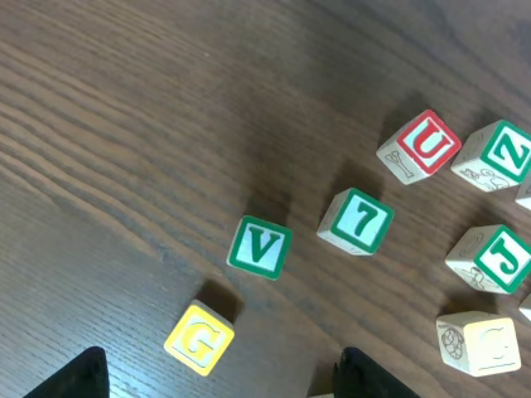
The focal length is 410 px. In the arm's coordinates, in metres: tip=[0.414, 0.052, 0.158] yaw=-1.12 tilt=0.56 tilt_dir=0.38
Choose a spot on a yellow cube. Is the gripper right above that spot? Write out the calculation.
Yellow cube: pixel (203, 334)
Spot straight below the gripper: (205, 311)
Gap right in the picture ≈ -0.001 m
Gap up in the picture ≈ -0.013 m
Picture right, in the arm's axes = (cos(yaw), sin(yaw)) = (cos(-1.12), sin(-1.12)) = (0.436, -0.900)
Picture up, in the arm's axes = (-sin(yaw), cos(yaw)) = (0.900, 0.436)
Move = gap right × picture right + gap up × picture up = -0.001 × (0.436, -0.900) + (-0.013) × (0.900, 0.436) = (-0.012, -0.005) m
Target = tip + move = (0.414, 0.052) + (-0.012, -0.005) = (0.402, 0.047) m
Length of the move = √((-0.012)² + (-0.005)²) = 0.013 m
Lined up (within 0.02 m)? 0.013 < 0.02, so yes
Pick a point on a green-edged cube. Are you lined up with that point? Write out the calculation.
Green-edged cube: pixel (261, 239)
Spot straight below the gripper: (205, 311)
Gap right in the picture ≈ 0.032 m
Gap up in the picture ≈ 0.040 m
Picture right, in the arm's axes = (cos(yaw), sin(yaw)) = (cos(-1.12), sin(-1.12)) = (0.436, -0.900)
Picture up, in the arm's axes = (-sin(yaw), cos(yaw)) = (0.900, 0.436)
Move = gap right × picture right + gap up × picture up = 0.032 × (0.436, -0.900) + 0.040 × (0.900, 0.436) = (0.050, -0.011) m
Target = tip + move = (0.414, 0.052) + (0.050, -0.011) = (0.464, 0.041) m
Length of the move = √(0.050² + (-0.011)²) = 0.051 m
Lined up (within 0.02 m)? 0.051 ≥ 0.02, so no
